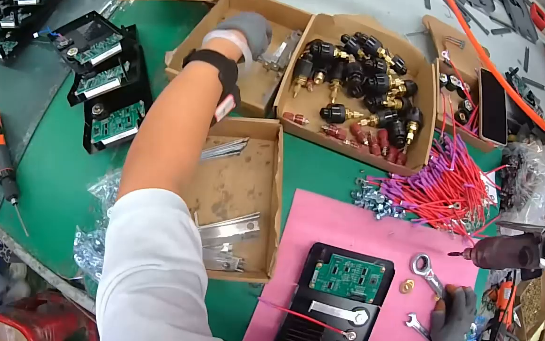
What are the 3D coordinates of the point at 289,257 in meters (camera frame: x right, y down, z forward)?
(0.028, 0.126, 0.407)

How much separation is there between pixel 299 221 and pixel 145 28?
18.42 inches

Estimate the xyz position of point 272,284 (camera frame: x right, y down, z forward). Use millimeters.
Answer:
(4, 163, 391)

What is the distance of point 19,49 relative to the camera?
1.474 feet

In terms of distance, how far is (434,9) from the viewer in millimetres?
585

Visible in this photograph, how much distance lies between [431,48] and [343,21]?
236mm

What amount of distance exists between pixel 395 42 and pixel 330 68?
162 mm

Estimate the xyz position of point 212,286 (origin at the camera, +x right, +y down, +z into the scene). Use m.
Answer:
(-0.085, 0.177, 0.406)

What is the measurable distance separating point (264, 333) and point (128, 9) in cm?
67.1

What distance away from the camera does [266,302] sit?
1.239ft

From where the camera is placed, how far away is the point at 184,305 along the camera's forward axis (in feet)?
0.61

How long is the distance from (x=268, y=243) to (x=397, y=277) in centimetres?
21.8

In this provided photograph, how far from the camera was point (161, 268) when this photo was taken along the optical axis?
0.629ft

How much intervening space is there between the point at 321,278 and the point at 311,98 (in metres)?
0.28

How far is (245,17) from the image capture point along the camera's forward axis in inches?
13.56

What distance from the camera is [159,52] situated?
477 mm

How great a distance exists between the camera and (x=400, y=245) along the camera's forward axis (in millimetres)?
424

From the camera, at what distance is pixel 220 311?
0.39m
